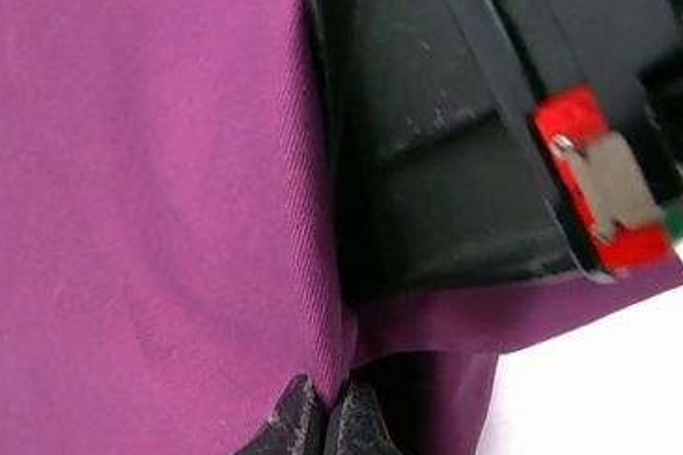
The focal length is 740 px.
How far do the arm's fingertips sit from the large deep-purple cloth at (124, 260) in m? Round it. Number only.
0.07
